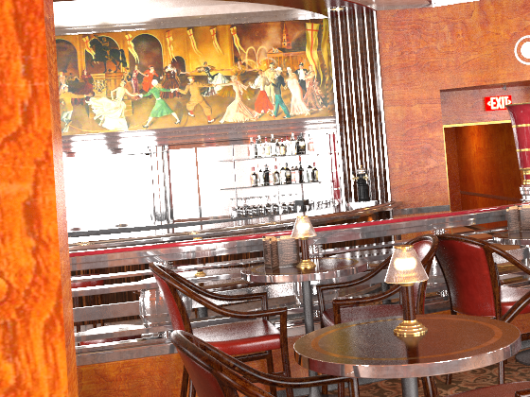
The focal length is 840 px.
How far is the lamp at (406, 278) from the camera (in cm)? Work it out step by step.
Opposite edges: (406, 245), (406, 337)
Physical span ~ 27.2 cm
Span in pixels = 337 - 245 = 92 px
Depth = focal length * physical span / span in pixels = 840 * 27.2 / 92 = 248.3 cm
